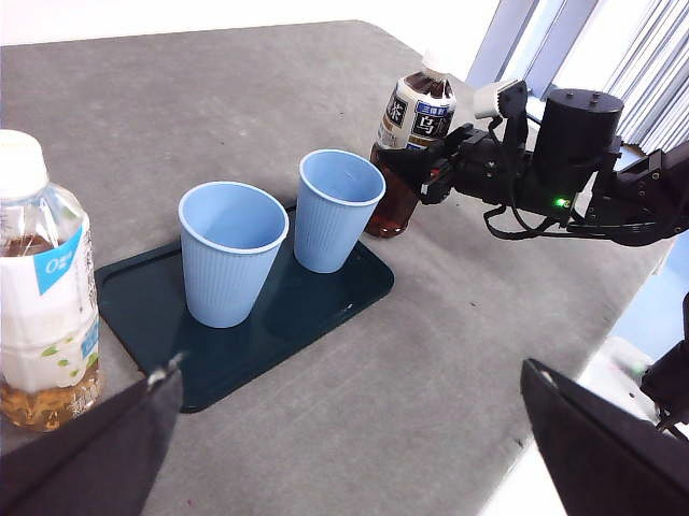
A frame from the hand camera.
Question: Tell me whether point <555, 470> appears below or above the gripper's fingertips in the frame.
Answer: Below

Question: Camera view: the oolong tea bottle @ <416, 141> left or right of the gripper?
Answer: right

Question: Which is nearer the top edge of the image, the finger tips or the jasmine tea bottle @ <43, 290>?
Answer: The jasmine tea bottle @ <43, 290>

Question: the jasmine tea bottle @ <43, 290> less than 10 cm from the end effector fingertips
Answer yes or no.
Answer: No

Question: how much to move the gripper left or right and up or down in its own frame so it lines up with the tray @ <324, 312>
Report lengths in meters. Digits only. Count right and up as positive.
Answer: [-0.029, -0.148]

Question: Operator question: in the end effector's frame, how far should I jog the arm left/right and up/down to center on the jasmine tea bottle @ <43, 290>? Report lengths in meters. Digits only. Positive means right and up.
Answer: [-0.156, -0.030]

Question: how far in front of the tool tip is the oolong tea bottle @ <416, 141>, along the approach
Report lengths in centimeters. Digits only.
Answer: 41.4

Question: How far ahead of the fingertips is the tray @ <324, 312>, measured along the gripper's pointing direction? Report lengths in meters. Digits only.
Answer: 0.328

